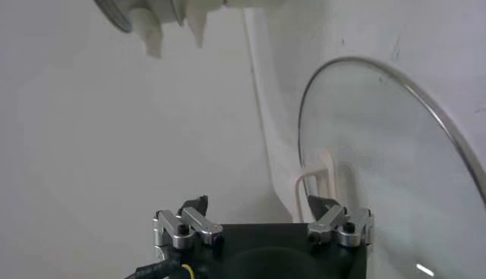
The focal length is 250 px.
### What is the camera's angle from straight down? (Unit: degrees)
82

